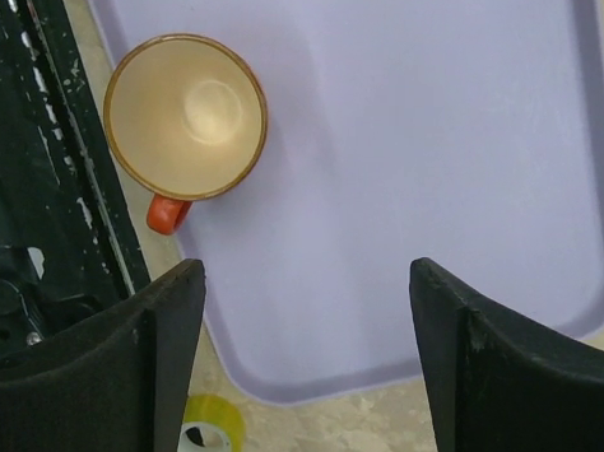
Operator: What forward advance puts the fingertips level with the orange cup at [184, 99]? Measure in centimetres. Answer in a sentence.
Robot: Counting only the direction the gripper points, the orange cup at [184, 99] is ahead of the jaw tips by 11 cm.
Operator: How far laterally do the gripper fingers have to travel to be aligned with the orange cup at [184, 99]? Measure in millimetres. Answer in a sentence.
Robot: Measured sideways from the fingers, the position of the orange cup at [184, 99] is 59 mm to the left.
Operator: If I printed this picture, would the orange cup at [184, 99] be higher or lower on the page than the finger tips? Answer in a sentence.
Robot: In the picture, the orange cup at [184, 99] appears higher than the finger tips.
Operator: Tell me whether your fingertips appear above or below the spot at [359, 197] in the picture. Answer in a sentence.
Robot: The fingertips appear below the spot at [359, 197] in the picture.
